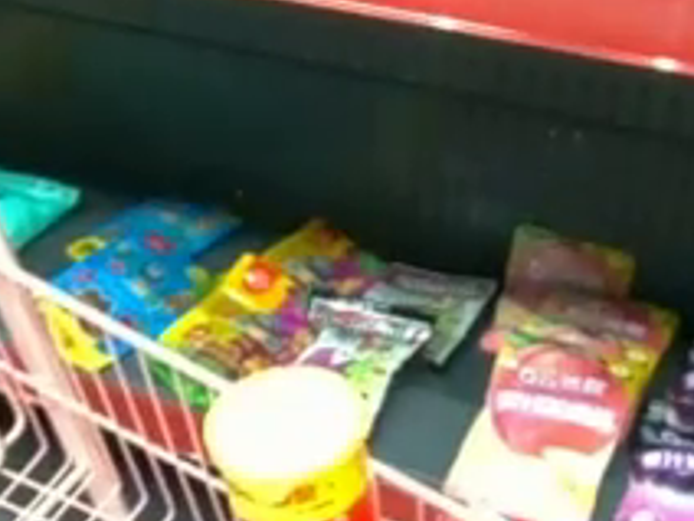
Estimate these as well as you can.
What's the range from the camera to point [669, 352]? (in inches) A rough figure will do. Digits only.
36
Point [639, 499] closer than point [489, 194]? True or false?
True.
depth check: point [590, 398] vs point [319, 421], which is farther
point [590, 398]
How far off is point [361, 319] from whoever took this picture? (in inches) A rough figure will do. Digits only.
35
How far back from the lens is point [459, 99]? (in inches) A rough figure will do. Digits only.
37
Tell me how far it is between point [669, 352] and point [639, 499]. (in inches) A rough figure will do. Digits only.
8
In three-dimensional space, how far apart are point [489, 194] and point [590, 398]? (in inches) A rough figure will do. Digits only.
9
